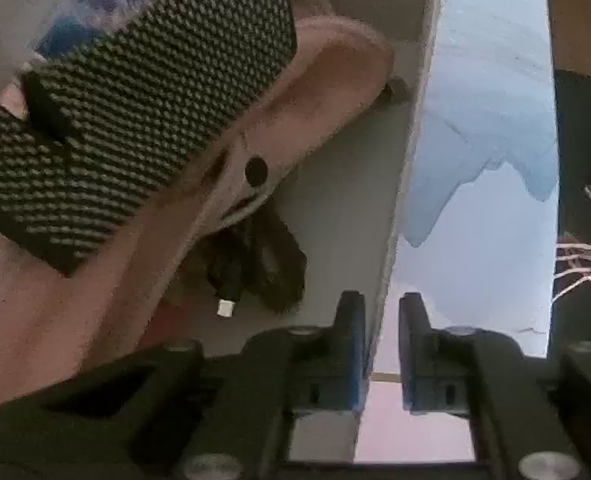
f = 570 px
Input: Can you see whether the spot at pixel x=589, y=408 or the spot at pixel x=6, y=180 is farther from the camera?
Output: spot at pixel x=6, y=180
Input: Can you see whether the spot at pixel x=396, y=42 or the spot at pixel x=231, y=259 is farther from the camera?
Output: spot at pixel x=396, y=42
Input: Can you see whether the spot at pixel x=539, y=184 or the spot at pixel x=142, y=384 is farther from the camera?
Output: spot at pixel x=539, y=184
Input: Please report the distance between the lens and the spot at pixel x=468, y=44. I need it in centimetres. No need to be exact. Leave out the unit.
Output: 29
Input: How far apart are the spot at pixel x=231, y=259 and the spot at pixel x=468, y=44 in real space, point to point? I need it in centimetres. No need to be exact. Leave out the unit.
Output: 17
